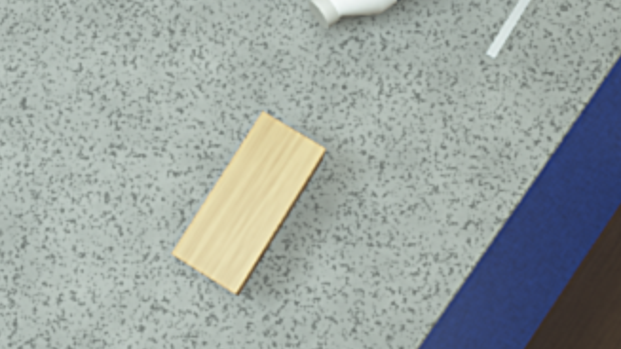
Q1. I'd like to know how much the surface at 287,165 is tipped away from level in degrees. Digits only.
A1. 0

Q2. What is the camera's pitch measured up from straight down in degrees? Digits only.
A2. 11

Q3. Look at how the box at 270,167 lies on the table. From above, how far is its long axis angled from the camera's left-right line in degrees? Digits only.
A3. 59

